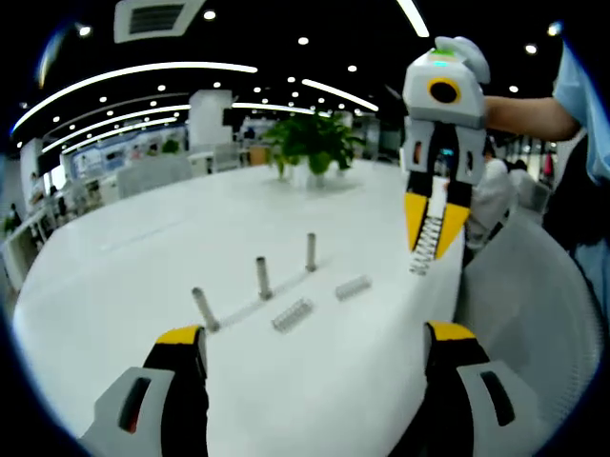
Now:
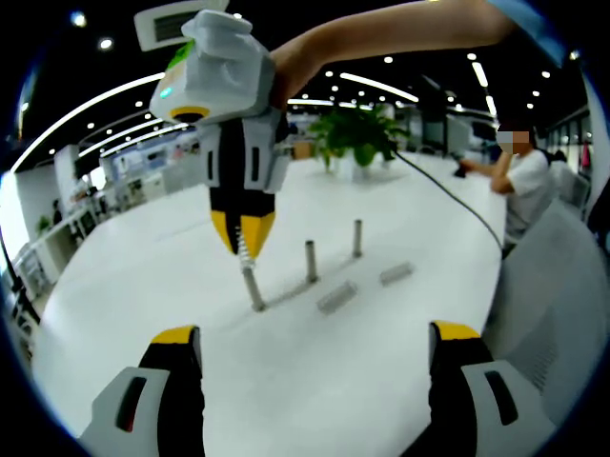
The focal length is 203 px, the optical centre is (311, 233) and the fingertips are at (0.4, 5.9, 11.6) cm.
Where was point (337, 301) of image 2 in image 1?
[293, 319]
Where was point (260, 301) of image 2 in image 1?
[213, 320]
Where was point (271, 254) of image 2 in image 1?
[222, 269]
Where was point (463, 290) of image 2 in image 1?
[423, 303]
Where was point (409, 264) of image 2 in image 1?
[366, 277]
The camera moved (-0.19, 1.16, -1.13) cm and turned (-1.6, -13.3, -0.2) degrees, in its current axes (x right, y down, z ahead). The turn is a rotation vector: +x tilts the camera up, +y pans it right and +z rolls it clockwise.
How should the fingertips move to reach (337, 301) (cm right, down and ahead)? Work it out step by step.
In image 1: (293, 319)
Lens distortion: too large to triangulate
Depth by eye ≈ 22.7 cm
Right of the camera ≈ 3.1 cm
Down from the camera ≈ 8.0 cm
From the fingertips = (right, down, depth) - fingertips = (3.1, 8.0, 22.7) - (0.4, 5.9, 11.6) = (2.7, 2.1, 11.1) cm
Is that point where the fingertips would close? no
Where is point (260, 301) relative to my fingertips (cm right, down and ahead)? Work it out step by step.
In image 1: (213, 320)
Lens distortion: too large to triangulate
Depth by eye ≈ 21.6 cm
Right of the camera ≈ -5.7 cm
Down from the camera ≈ 7.7 cm
From the fingertips = (right, down, depth) - fingertips = (-5.7, 7.7, 21.6) - (0.4, 5.9, 11.6) = (-6.1, 1.8, 10.0) cm
Is that point where the fingertips would close? no
